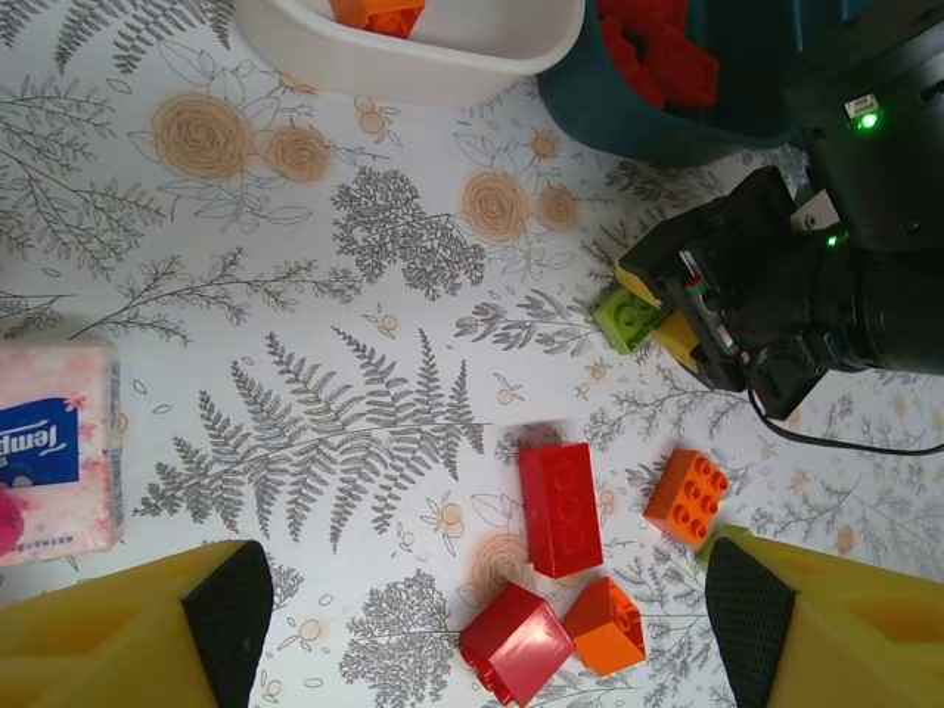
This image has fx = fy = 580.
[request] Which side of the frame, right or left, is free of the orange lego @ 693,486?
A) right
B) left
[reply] B
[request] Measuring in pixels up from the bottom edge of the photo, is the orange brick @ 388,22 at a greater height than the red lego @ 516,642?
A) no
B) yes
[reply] B
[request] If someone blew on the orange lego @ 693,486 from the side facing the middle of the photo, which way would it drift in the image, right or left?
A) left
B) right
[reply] B
